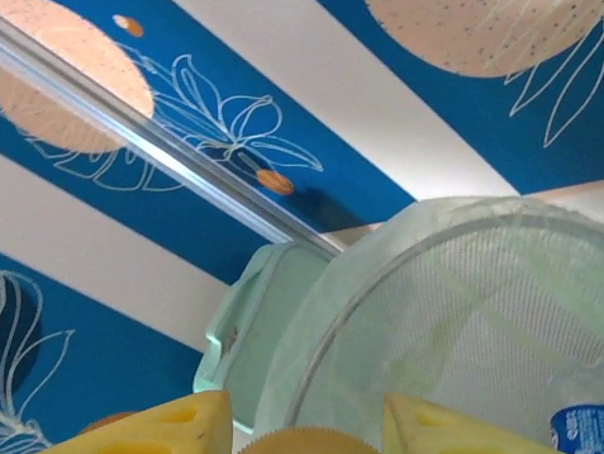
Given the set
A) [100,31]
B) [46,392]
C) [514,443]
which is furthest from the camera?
[46,392]

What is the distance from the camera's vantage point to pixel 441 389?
1.314 feet

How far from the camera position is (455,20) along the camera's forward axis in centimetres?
36.2

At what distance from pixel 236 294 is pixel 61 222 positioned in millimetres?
250

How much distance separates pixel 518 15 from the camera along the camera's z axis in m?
0.338

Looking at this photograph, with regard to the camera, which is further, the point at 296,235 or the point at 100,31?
the point at 296,235

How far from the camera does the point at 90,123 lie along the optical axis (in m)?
0.688

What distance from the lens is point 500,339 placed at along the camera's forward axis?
376 mm

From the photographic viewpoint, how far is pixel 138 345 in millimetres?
689

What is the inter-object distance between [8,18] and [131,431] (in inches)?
27.26

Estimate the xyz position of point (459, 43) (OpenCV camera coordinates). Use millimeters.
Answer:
(119, -139, 379)

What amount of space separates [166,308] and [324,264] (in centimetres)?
23.8

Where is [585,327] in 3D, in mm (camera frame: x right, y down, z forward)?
(193, 68, 335)

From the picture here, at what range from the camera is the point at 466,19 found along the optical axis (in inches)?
14.07

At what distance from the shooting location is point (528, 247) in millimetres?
289

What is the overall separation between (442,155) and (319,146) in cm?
14.7

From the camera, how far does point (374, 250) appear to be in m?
0.356

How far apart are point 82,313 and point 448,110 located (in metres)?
0.520

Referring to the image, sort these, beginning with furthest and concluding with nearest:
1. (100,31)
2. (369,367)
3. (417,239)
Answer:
(100,31) → (369,367) → (417,239)

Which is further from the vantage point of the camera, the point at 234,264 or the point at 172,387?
the point at 234,264

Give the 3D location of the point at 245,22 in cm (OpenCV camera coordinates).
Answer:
(-5.1, -18.5, 45.3)

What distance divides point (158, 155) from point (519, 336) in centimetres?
53.7
